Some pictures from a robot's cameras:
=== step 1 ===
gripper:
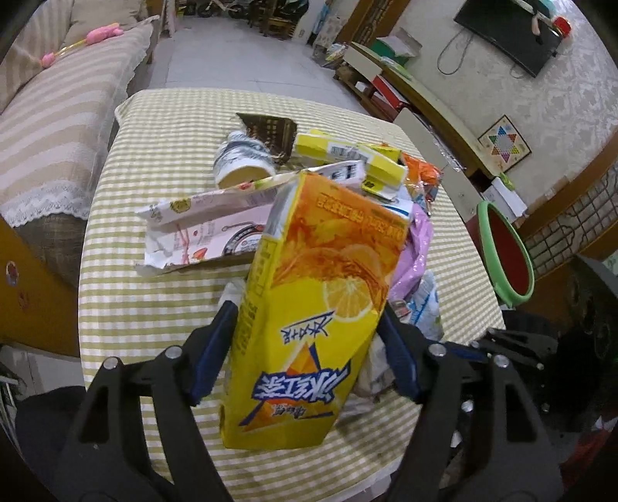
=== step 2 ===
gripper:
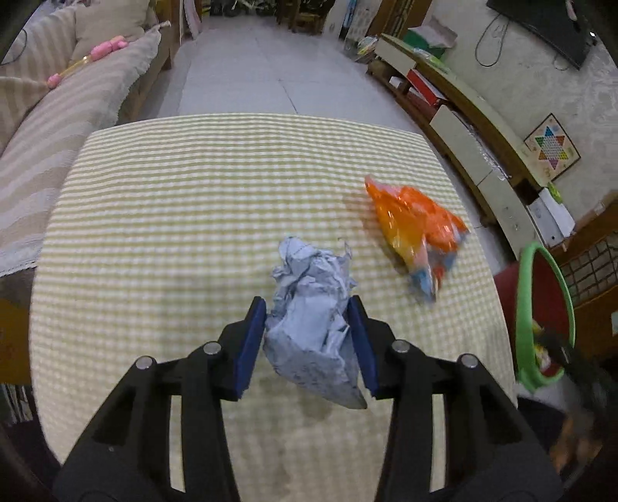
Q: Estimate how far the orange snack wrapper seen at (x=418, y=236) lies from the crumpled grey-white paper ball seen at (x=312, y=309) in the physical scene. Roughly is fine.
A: Looks like 14 cm.
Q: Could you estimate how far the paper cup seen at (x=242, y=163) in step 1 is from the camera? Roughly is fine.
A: Looks like 15 cm.
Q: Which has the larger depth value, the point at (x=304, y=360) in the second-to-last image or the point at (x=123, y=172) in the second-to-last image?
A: My answer is the point at (x=123, y=172) in the second-to-last image.
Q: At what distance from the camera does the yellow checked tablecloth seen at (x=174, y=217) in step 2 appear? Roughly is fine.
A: Roughly 18 cm.
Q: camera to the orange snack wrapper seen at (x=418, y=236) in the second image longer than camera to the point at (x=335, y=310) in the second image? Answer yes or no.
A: yes
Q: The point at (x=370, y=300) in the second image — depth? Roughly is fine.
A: The depth is 18 cm.
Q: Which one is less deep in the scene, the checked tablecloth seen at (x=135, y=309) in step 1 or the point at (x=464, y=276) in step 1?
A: The checked tablecloth seen at (x=135, y=309) in step 1, I think.
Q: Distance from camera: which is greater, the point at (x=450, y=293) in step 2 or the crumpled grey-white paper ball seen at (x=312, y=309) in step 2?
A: The point at (x=450, y=293) in step 2 sits farther back.
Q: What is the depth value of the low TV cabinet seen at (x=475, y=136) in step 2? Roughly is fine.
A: Roughly 93 cm.
